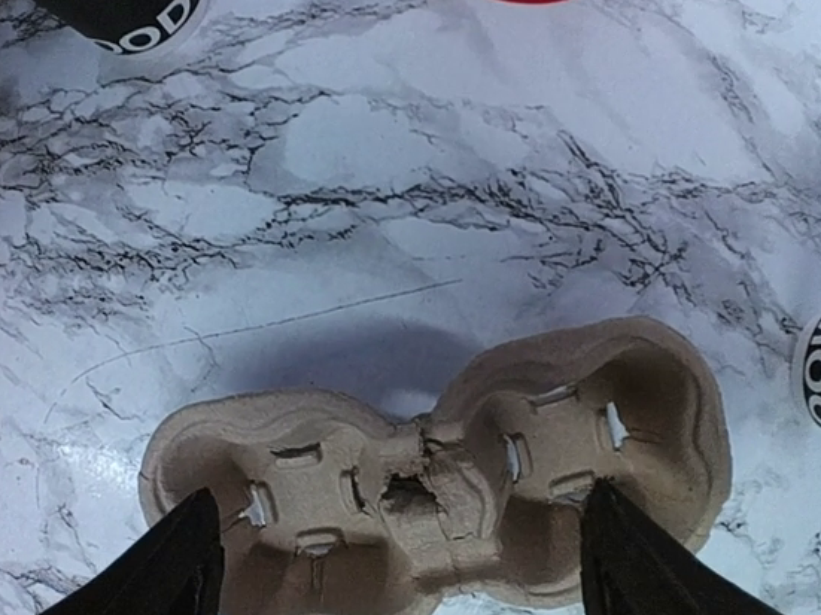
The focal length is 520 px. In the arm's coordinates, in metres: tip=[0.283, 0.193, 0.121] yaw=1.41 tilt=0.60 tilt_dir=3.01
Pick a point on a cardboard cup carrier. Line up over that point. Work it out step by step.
Cardboard cup carrier: pixel (438, 481)
Going straight down, the gripper lands at: (404, 447)
Gap right in the picture ≈ 0.011 m
Gap up in the picture ≈ -0.011 m
Picture right, in the arm's axes = (cos(yaw), sin(yaw)) = (cos(1.41), sin(1.41)) = (0.160, 0.987)
Picture up, in the arm's axes = (-sin(yaw), cos(yaw)) = (-0.987, 0.160)
Move = gap right × picture right + gap up × picture up = 0.011 × (0.160, 0.987) + (-0.011) × (-0.987, 0.160) = (0.013, 0.009) m
Goal = tip + move = (0.283, 0.193) + (0.013, 0.009) = (0.296, 0.202) m
Distance to move = √(0.013² + 0.009²) = 0.016 m
Already lined up (within 0.02 m)? 0.016 < 0.02, so yes
